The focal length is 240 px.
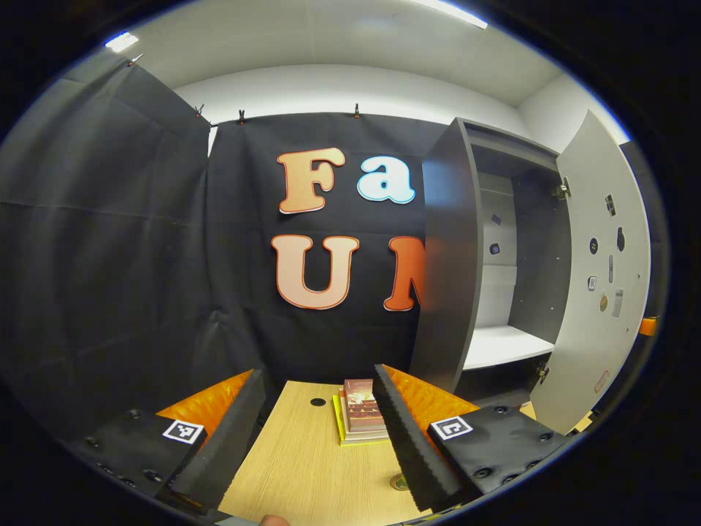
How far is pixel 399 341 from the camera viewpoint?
900 millimetres

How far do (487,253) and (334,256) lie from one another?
0.572 meters

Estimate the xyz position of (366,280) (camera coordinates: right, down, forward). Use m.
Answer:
(0.062, 0.075, 0.895)

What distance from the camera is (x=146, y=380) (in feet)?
1.316

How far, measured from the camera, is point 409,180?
2.965 ft

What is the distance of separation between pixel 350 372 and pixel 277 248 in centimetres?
67.6

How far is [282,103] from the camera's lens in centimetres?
92.6

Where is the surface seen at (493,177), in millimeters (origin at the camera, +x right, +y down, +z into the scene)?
(578, -371, 735)

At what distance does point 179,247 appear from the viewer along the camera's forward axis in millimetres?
657

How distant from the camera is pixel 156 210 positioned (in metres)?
0.539

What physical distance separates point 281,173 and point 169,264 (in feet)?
1.989

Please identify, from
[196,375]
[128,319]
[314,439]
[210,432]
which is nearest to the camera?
[210,432]

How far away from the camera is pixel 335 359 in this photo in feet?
2.995

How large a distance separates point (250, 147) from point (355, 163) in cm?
49.5

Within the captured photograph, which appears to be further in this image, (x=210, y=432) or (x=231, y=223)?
(x=231, y=223)

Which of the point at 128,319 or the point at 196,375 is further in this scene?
the point at 196,375

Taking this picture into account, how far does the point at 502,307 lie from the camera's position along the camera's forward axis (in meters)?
0.720

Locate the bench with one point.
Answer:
(301, 467)
